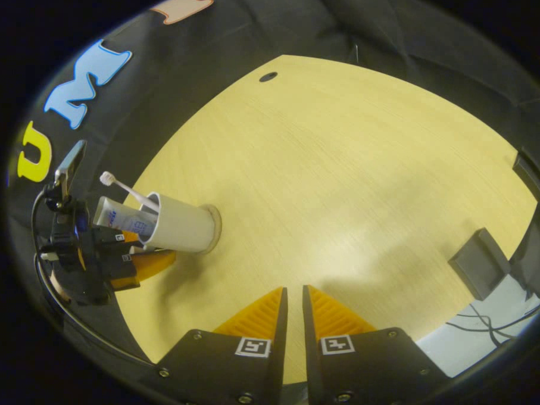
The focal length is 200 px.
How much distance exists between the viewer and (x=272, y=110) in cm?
35.6

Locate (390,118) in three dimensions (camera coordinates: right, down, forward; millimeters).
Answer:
(178, -150, 223)

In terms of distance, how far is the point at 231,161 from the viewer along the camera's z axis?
348 mm

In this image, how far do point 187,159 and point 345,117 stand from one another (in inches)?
14.71

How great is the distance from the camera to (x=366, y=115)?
245mm

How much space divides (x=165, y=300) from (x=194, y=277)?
0.133 m

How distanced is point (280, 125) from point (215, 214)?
0.212 metres

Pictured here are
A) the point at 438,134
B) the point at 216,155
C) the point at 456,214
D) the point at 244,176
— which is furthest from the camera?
the point at 216,155

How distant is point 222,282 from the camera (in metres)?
0.261

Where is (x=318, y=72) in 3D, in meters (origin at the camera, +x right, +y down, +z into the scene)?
(0.102, -0.357, 0.349)

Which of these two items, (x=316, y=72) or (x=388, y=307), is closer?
(x=388, y=307)

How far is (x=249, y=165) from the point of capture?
32.1cm

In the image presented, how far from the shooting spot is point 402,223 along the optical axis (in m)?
0.173

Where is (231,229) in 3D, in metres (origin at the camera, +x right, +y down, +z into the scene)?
(-0.059, 0.046, 0.288)

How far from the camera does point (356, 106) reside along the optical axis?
260mm

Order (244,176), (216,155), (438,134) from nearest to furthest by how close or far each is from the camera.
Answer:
1. (438,134)
2. (244,176)
3. (216,155)

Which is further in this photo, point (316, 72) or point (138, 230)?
point (316, 72)

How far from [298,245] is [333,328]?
151mm

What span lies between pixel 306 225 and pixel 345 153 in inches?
4.90

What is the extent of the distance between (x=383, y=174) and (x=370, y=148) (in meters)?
0.051

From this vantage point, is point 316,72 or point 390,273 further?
point 316,72

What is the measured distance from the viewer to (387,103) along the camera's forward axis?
0.232 metres

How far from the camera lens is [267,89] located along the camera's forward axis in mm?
408
